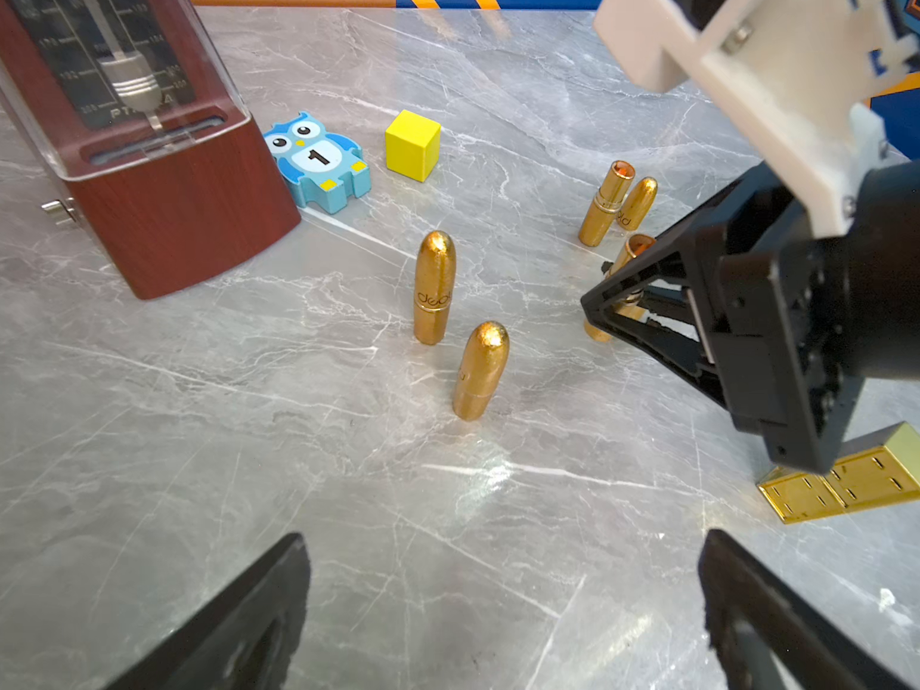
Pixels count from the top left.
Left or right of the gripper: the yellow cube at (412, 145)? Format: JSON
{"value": "left"}
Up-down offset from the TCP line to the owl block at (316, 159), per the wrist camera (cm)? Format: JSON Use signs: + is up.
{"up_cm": 6.0}
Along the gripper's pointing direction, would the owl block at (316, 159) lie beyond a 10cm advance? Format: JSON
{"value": true}
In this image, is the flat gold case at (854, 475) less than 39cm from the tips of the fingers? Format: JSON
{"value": true}
